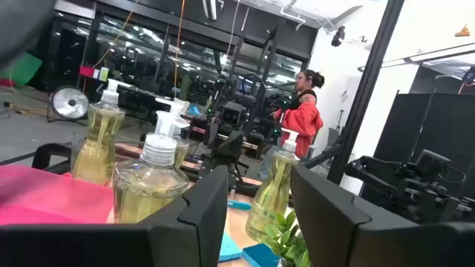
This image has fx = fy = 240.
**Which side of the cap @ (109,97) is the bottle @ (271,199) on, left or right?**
Right.

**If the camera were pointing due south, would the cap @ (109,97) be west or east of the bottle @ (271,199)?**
East.

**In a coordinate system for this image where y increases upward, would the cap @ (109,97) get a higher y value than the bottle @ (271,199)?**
Yes.

